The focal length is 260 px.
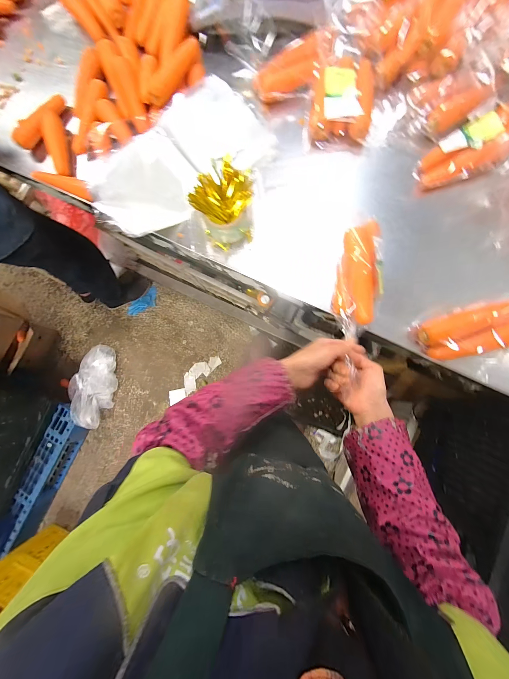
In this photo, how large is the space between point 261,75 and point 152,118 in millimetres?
260

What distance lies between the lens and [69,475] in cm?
132.4

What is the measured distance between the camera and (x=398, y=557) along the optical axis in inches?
13.40

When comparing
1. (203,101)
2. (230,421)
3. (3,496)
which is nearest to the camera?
(230,421)

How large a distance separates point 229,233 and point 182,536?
0.499m

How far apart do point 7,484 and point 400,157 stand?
185.6 centimetres

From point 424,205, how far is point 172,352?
1.259 meters

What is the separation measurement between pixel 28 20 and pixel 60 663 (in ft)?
4.242

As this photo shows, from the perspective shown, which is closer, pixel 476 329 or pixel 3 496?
pixel 476 329

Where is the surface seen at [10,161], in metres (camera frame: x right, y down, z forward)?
(-0.609, -0.445, 0.644)

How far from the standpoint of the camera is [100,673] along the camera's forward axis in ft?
0.404

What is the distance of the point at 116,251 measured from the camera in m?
1.370

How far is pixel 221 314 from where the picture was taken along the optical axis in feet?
4.640

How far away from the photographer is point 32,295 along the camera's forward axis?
1466mm

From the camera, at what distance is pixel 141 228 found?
53.7 centimetres

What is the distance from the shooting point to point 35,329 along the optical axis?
1370 millimetres

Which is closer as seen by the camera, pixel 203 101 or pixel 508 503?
pixel 508 503

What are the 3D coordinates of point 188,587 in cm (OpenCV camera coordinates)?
(-4.2, 15.6, 16.2)

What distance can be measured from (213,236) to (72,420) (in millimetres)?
1235

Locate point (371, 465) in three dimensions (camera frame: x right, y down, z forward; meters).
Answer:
(0.180, 0.195, 0.398)

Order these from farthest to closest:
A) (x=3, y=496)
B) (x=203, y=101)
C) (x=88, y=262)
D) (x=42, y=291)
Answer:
(x=42, y=291) > (x=3, y=496) > (x=88, y=262) > (x=203, y=101)

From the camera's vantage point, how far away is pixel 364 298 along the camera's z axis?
45.5 centimetres

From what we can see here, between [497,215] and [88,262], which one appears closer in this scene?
[497,215]
